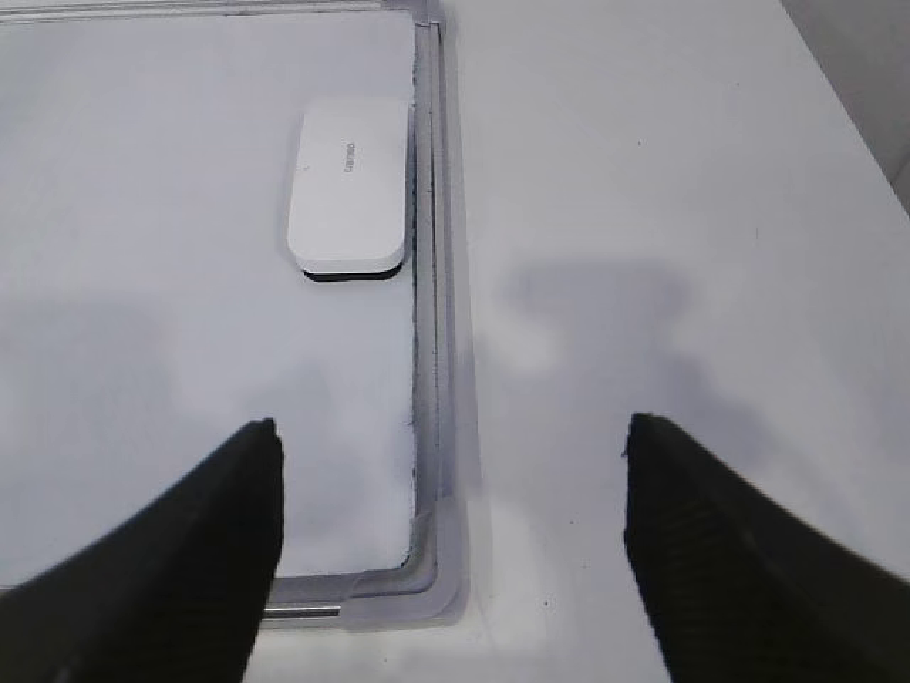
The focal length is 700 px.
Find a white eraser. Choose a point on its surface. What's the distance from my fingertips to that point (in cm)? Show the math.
Where the fingertips would meet: at (451, 461), depth: about 12.1 cm
White eraser: at (349, 198), depth: about 37.6 cm
Ahead = object depth - fingertip depth = 37.6 - 12.1 = 25.5 cm
Right of the fingertips: about -5.8 cm
Down from the fingertips: about -8.9 cm
Total distance = sqrt(ahead^2 + right^2 + down^2) = sqrt(25.5^2 + (-5.8)^2 + (-8.9)^2) = 27.6 cm
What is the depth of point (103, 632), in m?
0.064
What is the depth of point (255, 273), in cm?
38.1
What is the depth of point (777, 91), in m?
0.477
